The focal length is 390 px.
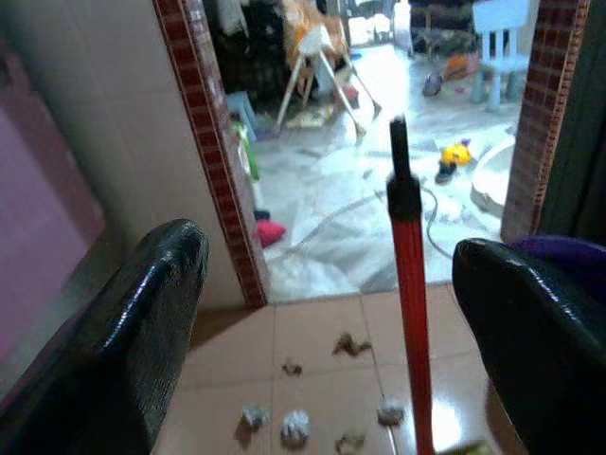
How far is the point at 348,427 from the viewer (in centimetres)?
89.6

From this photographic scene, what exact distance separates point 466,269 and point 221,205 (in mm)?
1010

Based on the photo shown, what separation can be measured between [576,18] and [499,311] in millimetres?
1124

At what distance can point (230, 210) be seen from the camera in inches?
42.33

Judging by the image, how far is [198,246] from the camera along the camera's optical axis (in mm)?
93

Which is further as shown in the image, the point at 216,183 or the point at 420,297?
the point at 216,183

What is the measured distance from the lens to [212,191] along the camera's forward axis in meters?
1.045

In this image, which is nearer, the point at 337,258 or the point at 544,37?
the point at 544,37

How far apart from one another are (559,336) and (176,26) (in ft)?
3.140

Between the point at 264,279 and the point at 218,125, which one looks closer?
the point at 218,125

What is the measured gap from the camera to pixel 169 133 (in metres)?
0.962

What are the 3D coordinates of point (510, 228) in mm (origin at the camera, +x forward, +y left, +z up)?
(1275, -677, -8)

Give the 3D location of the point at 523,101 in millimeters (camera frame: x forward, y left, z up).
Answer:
(1122, -633, 363)

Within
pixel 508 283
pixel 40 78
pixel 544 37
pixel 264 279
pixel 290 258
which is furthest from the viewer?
pixel 290 258

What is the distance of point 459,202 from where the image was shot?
1.543m

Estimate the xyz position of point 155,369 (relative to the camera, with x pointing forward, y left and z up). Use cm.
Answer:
(7.0, 2.7, -2.6)

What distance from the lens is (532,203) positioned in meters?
1.139

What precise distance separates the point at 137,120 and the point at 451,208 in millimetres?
1157

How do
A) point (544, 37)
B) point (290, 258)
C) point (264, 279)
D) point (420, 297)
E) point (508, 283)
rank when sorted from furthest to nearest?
point (290, 258) → point (264, 279) → point (544, 37) → point (420, 297) → point (508, 283)

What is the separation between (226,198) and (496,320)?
101.1 cm

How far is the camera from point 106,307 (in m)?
0.063

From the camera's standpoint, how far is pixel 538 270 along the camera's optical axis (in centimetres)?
7.4

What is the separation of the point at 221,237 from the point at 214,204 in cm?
11.1
